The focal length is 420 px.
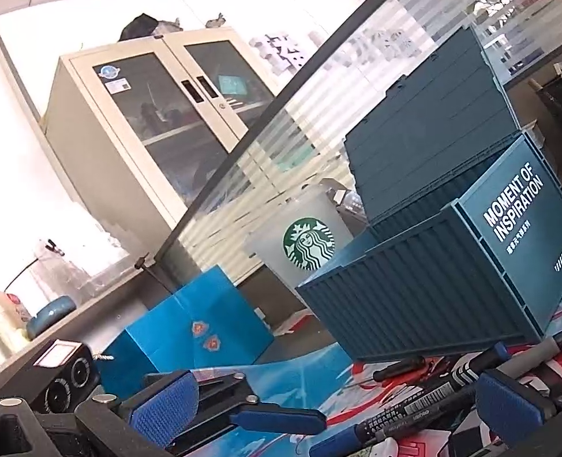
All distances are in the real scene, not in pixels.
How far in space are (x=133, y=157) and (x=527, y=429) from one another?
1274 millimetres

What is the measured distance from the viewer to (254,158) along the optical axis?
0.85 metres

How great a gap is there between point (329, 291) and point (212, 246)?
0.76m

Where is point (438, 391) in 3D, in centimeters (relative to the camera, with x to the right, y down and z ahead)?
(8.7, 9.1, 21.8)

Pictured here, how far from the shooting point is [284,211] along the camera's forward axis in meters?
0.59

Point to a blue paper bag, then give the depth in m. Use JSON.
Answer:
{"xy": [201, 337], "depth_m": 0.731}

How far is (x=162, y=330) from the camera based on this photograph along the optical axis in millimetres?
685

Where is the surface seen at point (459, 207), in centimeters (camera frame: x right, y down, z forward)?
(9.0, -1.2, 20.7)

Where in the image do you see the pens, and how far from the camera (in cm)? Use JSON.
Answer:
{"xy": [437, 395], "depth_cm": 21.7}

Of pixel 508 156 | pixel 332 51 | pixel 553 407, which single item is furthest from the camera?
pixel 332 51

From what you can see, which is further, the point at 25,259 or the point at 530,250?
the point at 25,259

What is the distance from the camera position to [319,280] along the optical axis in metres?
0.35

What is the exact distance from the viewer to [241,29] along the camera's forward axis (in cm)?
261.3

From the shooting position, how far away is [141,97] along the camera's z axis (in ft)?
4.46

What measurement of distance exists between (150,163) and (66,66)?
471 mm

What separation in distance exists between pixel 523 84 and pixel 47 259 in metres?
1.25

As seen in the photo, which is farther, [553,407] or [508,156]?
[508,156]

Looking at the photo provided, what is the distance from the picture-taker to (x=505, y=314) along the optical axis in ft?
0.69

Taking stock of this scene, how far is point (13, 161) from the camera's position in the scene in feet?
4.72
